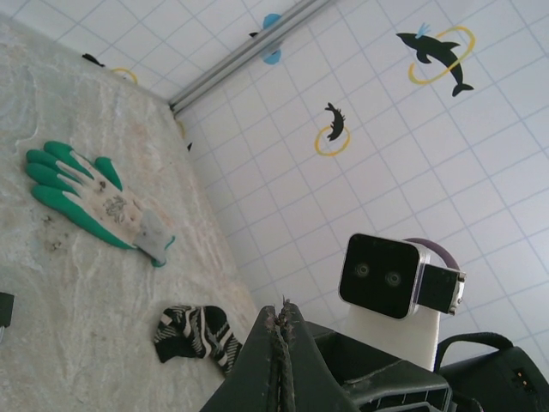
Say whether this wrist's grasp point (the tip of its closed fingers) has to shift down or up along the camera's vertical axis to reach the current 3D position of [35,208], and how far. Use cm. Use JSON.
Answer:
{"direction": "up", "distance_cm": 3.2}

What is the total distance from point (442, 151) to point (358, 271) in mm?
574

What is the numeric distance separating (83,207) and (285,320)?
406 millimetres

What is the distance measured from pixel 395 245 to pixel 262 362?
13.9cm

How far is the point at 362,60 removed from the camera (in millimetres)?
728

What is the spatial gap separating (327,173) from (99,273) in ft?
1.629

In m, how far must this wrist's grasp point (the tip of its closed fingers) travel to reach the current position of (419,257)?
0.112

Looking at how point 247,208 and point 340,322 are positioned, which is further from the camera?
point 247,208

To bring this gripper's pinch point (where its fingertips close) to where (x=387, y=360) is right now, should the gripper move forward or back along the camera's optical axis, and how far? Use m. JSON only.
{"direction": "forward", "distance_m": 0.064}

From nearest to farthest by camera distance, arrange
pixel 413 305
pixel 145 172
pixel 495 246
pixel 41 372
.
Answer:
pixel 413 305 → pixel 41 372 → pixel 145 172 → pixel 495 246

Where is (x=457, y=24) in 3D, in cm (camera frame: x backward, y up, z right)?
(-66.6, 36.6, 36.9)

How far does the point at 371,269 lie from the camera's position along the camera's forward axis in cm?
18.9

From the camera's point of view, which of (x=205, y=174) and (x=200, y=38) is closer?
(x=200, y=38)

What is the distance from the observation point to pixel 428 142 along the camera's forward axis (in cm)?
67.6

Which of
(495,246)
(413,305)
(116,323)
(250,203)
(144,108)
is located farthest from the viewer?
(250,203)

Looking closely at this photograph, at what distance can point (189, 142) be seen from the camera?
874 millimetres

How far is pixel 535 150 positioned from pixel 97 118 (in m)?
0.776

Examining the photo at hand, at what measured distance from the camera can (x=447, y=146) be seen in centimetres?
66.4

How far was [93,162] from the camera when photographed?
0.490 metres

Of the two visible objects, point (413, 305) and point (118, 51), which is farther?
point (118, 51)

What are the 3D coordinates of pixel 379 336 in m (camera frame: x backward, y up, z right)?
(-0.186, -0.072, 0.059)

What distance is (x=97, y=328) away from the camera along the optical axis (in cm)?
36.9

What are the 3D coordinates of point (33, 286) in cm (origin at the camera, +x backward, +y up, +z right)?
(-33.3, -7.8, -24.0)

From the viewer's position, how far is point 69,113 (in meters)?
0.498

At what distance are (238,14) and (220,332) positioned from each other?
632 millimetres

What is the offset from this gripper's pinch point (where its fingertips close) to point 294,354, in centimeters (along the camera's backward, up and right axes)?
(3.0, 0.4, 0.3)

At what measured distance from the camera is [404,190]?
0.688 meters
